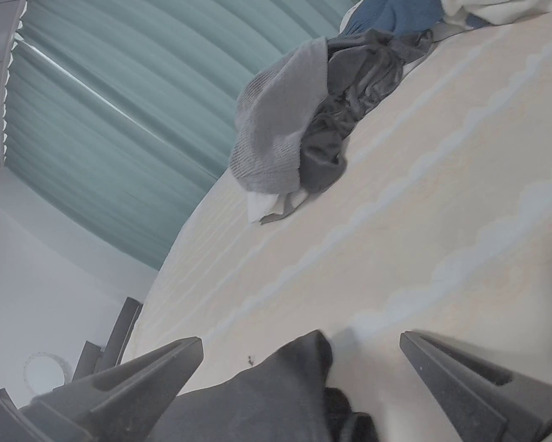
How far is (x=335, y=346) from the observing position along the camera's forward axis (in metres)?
0.11

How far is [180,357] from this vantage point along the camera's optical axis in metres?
0.07

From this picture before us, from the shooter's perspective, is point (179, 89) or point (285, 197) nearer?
point (285, 197)

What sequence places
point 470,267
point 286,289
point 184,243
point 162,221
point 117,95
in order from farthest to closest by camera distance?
point 162,221, point 117,95, point 184,243, point 286,289, point 470,267

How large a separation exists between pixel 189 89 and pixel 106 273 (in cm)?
212.1

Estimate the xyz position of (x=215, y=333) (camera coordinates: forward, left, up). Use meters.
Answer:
(0.238, 0.075, -0.133)

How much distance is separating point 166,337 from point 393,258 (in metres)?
0.48

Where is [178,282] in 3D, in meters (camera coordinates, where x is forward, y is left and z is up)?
(0.571, 0.275, -0.170)

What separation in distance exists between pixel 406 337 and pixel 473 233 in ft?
0.20

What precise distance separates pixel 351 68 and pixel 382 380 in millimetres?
295

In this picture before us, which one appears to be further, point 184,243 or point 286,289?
point 184,243

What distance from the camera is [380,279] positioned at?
11.3 cm

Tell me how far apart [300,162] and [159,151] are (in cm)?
170.2

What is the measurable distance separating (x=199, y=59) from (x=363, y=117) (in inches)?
54.97

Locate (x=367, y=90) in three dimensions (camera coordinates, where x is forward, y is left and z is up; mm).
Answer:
(233, -111, 164)

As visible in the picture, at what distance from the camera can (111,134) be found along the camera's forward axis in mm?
1442

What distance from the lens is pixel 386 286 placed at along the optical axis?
0.11m

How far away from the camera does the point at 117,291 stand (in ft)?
6.83

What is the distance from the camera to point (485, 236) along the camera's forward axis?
7.5 centimetres

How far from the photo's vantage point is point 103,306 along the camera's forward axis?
1.97m

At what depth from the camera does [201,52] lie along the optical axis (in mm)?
1123

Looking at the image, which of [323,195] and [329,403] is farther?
[323,195]

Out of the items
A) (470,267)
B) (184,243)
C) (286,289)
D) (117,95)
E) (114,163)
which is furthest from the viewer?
(114,163)
